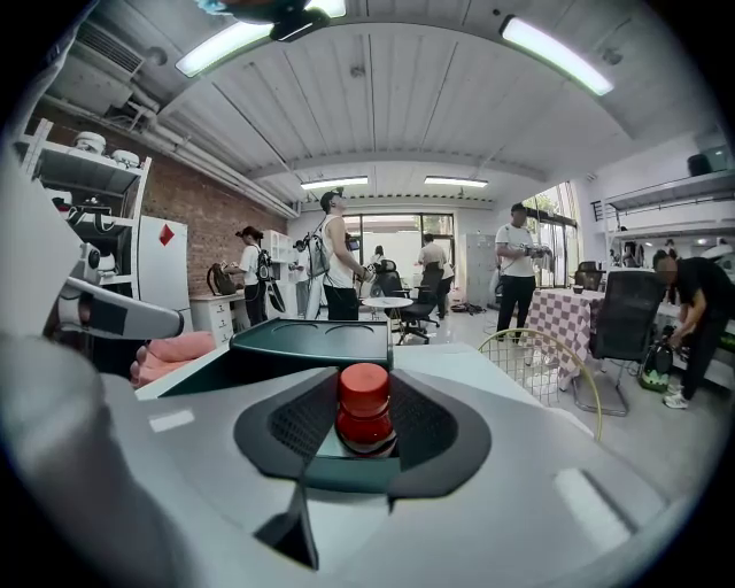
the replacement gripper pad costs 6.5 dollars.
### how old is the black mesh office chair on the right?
i can't tell how old the chair is from a photo.

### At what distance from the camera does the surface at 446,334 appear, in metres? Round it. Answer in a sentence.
It's roughly 2.5 metres from the lens.

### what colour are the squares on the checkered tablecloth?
pinkish purple and white

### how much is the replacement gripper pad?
the replacement gripper pad costs 6.5 dollars.

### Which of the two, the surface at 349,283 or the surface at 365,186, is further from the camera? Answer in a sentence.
That's the surface at 365,186.

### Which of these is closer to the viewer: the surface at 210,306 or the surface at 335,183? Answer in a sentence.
The surface at 210,306 sits closer.

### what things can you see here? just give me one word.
furniture

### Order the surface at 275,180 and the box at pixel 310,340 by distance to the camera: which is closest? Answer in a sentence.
The box at pixel 310,340 is nearer the lens.

